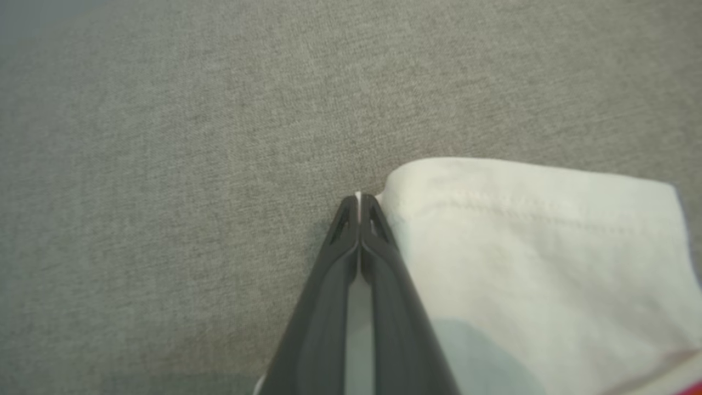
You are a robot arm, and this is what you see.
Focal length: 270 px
How far does the spot at (201, 214) lie from the point of view of this shot in inches?
Approximately 3.9 inches.
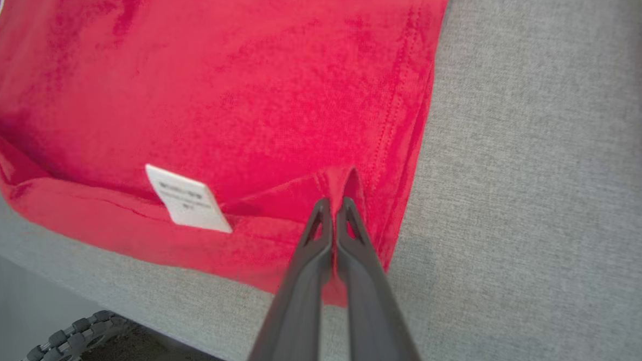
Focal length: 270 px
How far does the spot at (42, 63) lie from the point of view of this shot in inches?
Approximately 7.8 inches.
